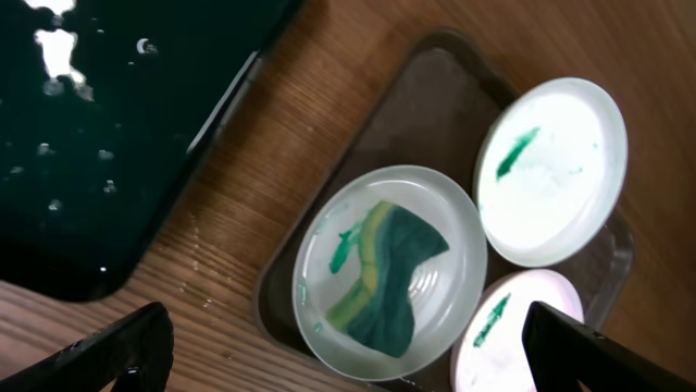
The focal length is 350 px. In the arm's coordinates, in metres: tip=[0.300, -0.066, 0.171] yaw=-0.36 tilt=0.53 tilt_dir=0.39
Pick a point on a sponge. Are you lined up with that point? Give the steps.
Sponge: pixel (397, 284)
Going straight down, the gripper lands at: (249, 217)
Gap right in the image ≈ 0.122 m
Gap up in the image ≈ -0.064 m
Image right, in the arm's axes = (cos(yaw), sin(yaw)) = (cos(-0.36), sin(-0.36)) = (0.936, -0.352)
Image up, in the arm's axes = (-sin(yaw), cos(yaw)) = (0.352, 0.936)
Move = gap right × image right + gap up × image up = 0.122 × (0.936, -0.352) + (-0.064) × (0.352, 0.936) = (0.092, -0.103) m
New position = tip + move = (0.300, -0.066) + (0.092, -0.103) = (0.392, -0.169) m
Distance to move = √(0.092² + (-0.103)²) = 0.138 m
Lined up (within 0.02 m)? 0.138 ≥ 0.02, so no
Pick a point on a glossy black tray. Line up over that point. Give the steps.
Glossy black tray: pixel (109, 130)
Going straight down, the gripper lands at: (249, 217)
Gap right in the image ≈ -0.086 m
Gap up in the image ≈ 0.061 m
Image right, in the arm's axes = (cos(yaw), sin(yaw)) = (cos(-0.36), sin(-0.36)) = (0.936, -0.352)
Image up, in the arm's axes = (-sin(yaw), cos(yaw)) = (0.352, 0.936)
Move = gap right × image right + gap up × image up = -0.086 × (0.936, -0.352) + 0.061 × (0.352, 0.936) = (-0.059, 0.087) m
New position = tip + move = (0.300, -0.066) + (-0.059, 0.087) = (0.241, 0.021) m
Distance to move = √((-0.059)² + 0.087²) = 0.105 m
Lined up already (within 0.02 m)? 0.105 ≥ 0.02, so no
